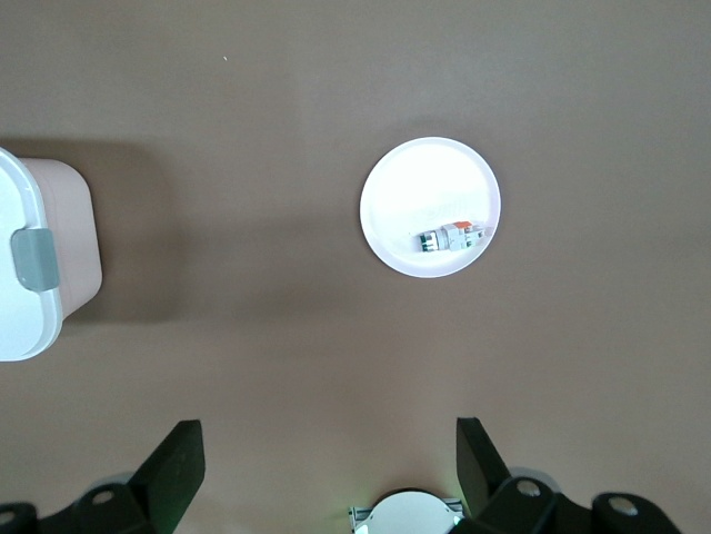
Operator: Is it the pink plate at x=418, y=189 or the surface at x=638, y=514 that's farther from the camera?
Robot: The pink plate at x=418, y=189
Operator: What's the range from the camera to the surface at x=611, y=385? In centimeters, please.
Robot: 65.3 cm
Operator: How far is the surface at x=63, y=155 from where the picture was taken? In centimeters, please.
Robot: 56.0 cm
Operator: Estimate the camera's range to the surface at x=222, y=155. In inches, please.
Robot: 22.1 in
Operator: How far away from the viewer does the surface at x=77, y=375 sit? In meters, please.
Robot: 0.646 m
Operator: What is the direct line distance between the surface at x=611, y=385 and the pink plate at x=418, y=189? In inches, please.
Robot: 16.8 in
